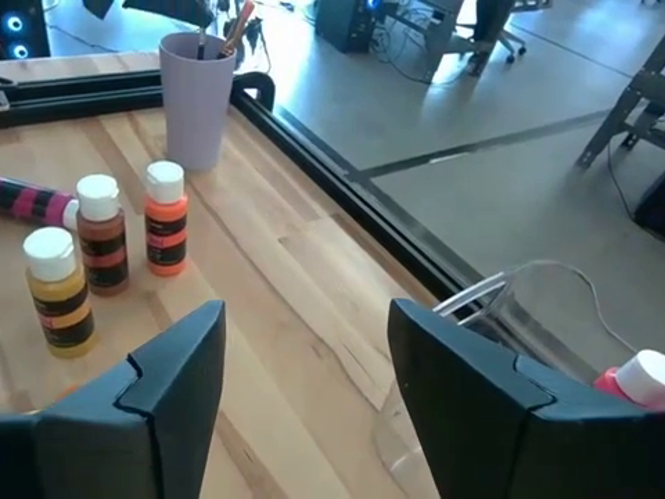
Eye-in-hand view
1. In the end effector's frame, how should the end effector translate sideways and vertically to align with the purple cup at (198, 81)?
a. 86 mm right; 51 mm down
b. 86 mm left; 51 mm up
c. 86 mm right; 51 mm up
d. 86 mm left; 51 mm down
b.
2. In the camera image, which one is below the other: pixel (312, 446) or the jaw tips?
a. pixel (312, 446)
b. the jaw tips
a.
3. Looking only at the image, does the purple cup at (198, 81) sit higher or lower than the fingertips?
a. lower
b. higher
b.
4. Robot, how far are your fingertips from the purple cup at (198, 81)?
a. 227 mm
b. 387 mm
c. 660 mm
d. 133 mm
b.
